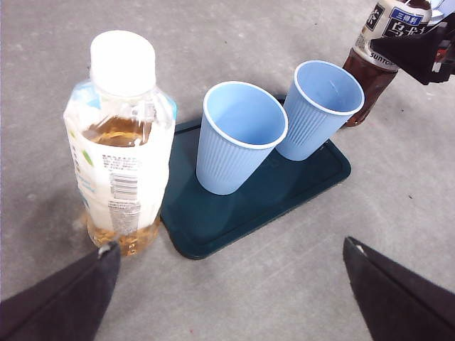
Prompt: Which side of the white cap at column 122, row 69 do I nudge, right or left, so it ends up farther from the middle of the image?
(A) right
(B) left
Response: (A)

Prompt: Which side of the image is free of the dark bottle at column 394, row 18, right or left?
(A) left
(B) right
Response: (A)

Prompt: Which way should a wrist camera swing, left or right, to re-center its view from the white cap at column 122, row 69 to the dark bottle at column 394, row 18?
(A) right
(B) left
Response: (A)

